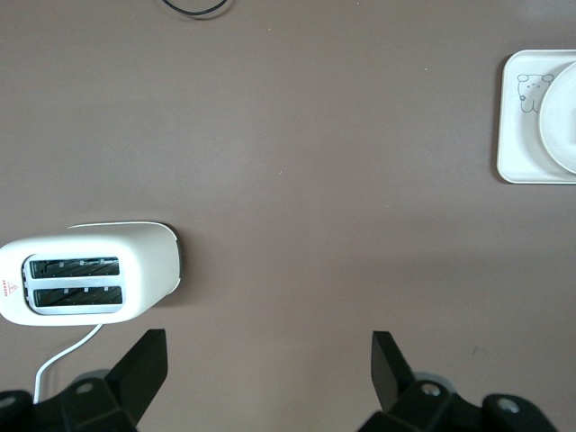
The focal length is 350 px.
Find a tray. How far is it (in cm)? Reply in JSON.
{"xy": [525, 162], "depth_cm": 59.5}
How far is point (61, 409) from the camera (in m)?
0.098
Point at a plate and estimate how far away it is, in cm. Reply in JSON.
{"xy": [559, 103], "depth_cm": 58.6}
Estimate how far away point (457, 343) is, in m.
0.632
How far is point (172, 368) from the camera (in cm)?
65.4
